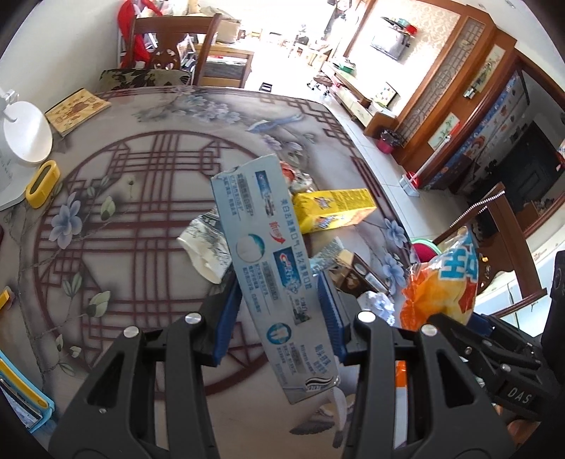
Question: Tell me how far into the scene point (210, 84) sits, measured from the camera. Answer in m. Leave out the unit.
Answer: 1.72

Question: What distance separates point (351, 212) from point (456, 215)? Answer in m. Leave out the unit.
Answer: 3.00

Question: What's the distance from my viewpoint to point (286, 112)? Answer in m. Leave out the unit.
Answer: 0.53

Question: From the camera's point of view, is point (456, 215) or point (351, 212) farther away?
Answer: point (456, 215)

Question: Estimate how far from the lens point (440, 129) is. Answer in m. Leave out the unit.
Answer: 1.75

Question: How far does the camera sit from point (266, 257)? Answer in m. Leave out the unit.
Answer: 0.10

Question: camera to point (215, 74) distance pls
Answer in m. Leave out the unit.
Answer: 1.66

